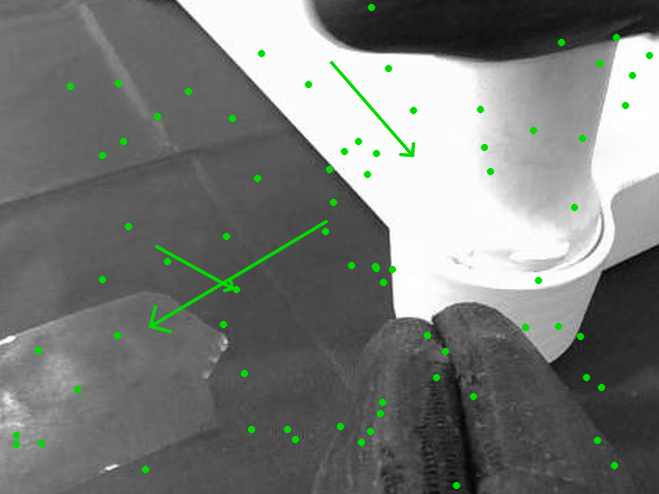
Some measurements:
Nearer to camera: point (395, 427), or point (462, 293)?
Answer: Point (395, 427)
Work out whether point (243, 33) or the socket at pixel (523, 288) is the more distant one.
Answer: Point (243, 33)
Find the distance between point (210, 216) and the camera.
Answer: Around 21.7cm
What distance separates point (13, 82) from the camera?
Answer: Around 29.8cm
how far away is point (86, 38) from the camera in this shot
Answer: Around 33.1cm
